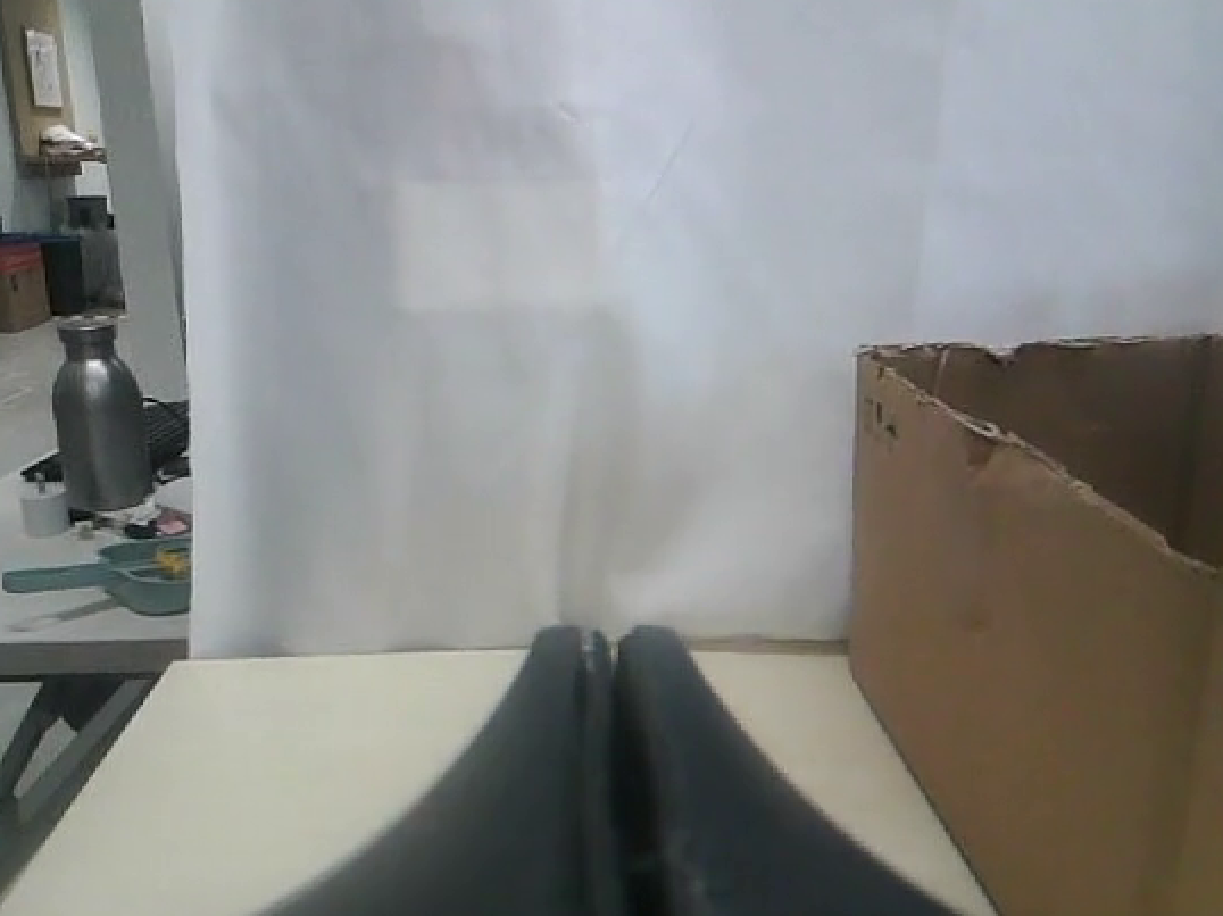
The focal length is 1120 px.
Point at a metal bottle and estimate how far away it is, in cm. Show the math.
Position in the image: (96, 396)
Edge pixels: (86, 321), (111, 511)
Size in the image = √((111 - 86)² + (511 - 321)²) = 192 px
Real size ≈ 18.9 cm
Distance = focal length × real size / size in the image = 1120 × 18.9 / 192 = 110.2 cm
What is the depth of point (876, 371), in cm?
62.9
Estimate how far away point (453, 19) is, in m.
0.640
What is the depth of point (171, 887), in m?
0.500
